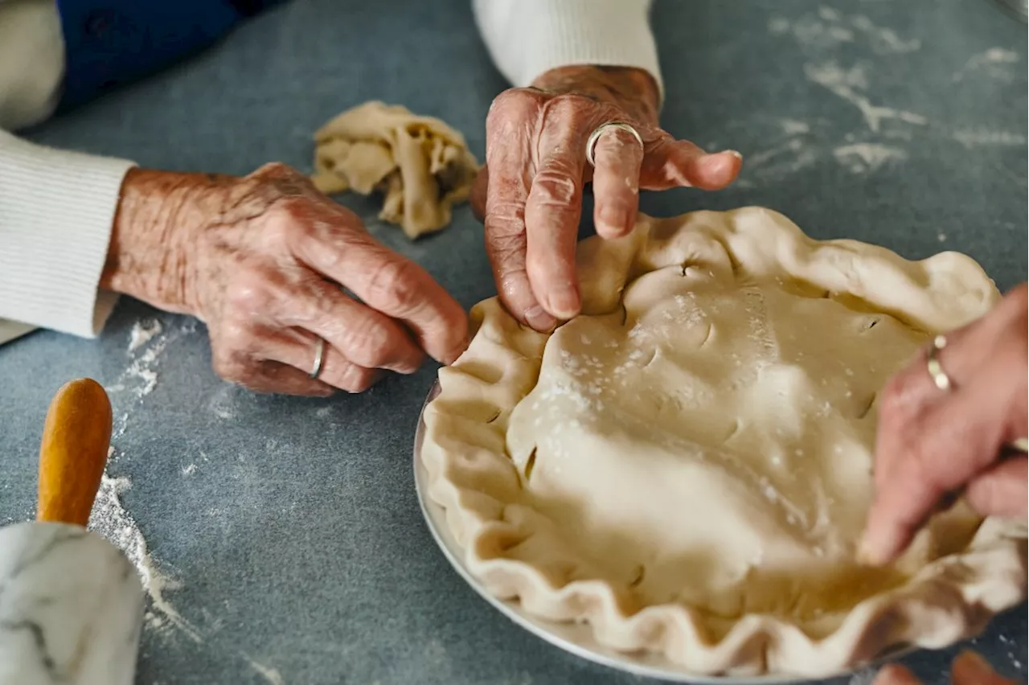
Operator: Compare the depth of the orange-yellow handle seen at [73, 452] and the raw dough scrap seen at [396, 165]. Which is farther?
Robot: Of the orange-yellow handle seen at [73, 452] and the raw dough scrap seen at [396, 165], the more distant from the viewpoint is the raw dough scrap.
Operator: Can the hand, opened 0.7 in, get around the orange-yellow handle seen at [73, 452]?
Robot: no
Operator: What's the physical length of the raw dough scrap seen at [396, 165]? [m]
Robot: The overall length of the raw dough scrap seen at [396, 165] works out to 0.098 m.
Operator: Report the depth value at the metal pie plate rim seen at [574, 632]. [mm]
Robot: The metal pie plate rim seen at [574, 632] lies at roughly 509 mm from the camera.
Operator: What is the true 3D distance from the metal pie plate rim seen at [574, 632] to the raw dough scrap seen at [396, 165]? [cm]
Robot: Measured in 3D, the distance from the metal pie plate rim seen at [574, 632] to the raw dough scrap seen at [396, 165] is 34.1 cm.
